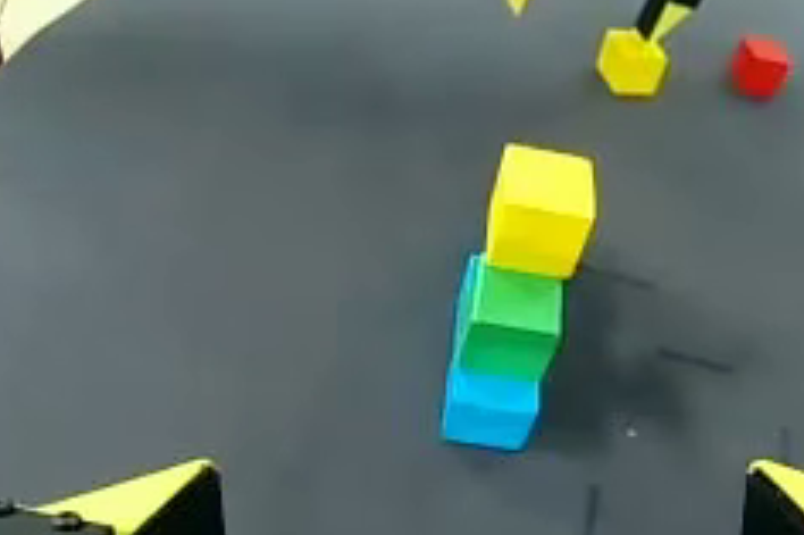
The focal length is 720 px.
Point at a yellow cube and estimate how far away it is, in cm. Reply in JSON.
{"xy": [543, 192], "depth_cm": 23.1}
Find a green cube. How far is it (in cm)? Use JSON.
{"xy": [505, 311], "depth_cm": 23.3}
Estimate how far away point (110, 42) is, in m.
0.39
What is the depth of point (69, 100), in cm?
34.9
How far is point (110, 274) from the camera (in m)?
0.28
